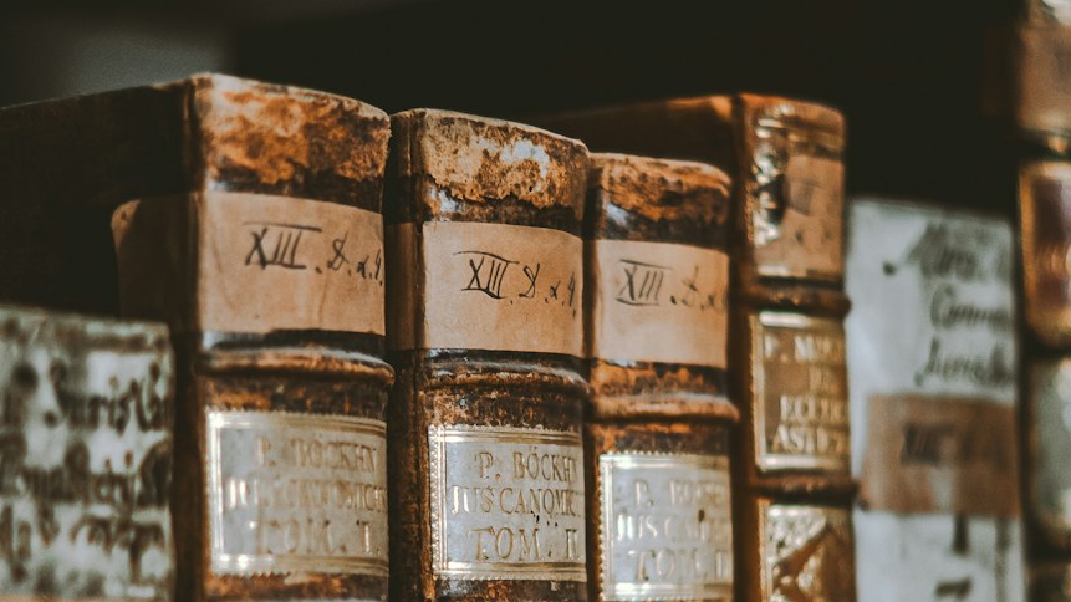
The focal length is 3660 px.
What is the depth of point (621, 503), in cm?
82.0
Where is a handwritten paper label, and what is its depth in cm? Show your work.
Position in the image: (255, 263)
Endpoints: (117, 248), (383, 275)
Apparent span = sqrt((383 - 117)^2 + (275 - 248)^2) = 267 px
Actual span ≈ 5.5 cm
Distance = focal length * actual span / apparent span = 3660 * 5.5 / 267 = 75.4 cm
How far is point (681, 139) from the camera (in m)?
0.884
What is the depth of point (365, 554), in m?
0.760
